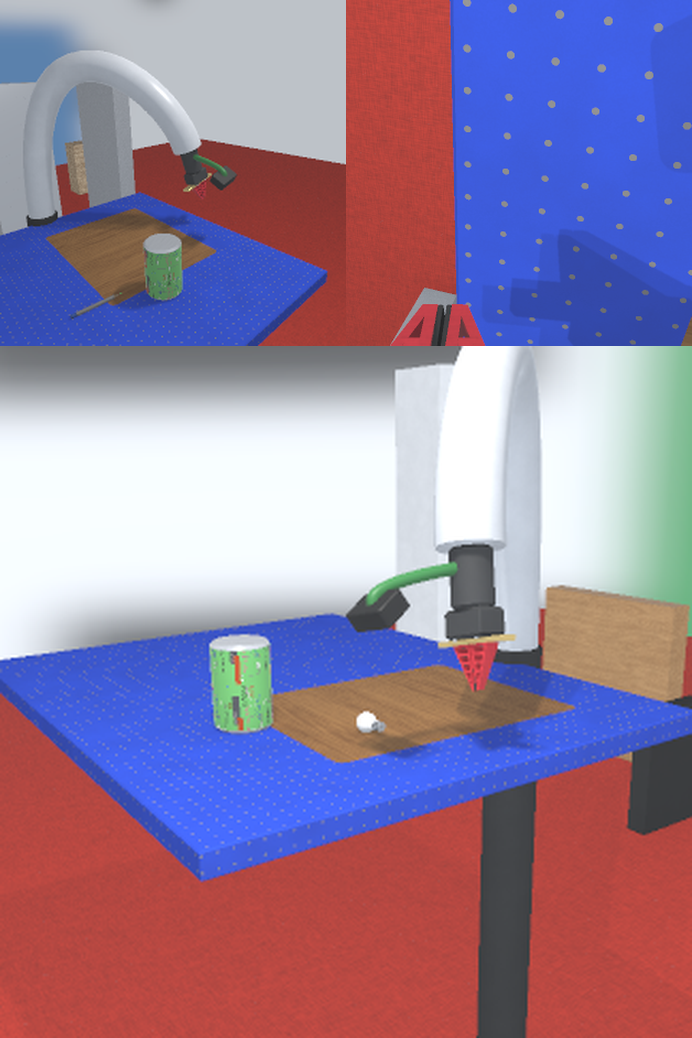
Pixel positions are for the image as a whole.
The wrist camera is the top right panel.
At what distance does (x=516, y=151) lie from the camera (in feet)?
0.634

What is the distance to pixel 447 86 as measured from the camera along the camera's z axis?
1267 mm

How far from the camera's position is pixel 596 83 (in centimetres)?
17.1

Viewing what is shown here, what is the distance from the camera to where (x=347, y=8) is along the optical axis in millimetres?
1230

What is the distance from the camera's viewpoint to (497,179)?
202mm

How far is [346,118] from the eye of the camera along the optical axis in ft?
4.588

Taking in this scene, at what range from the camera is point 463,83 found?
0.605 feet

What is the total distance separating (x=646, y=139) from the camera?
17.7 cm

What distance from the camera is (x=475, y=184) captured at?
0.676ft
